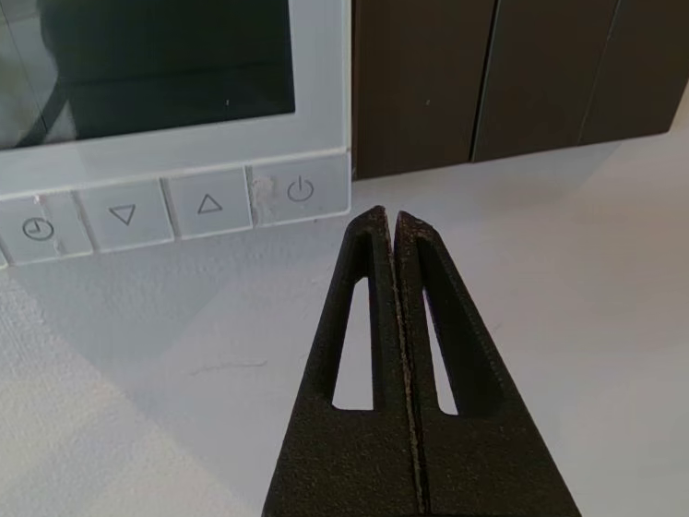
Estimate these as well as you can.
Is point (647, 182) in front of the power button at pixel (301, 189), as seen from the camera? Answer: no
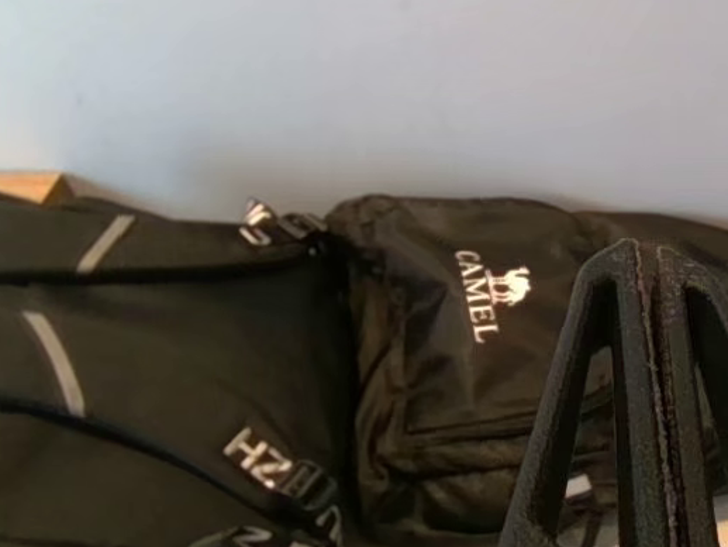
Is point (218, 154) in front of point (410, 429), as seen from the camera? Answer: no
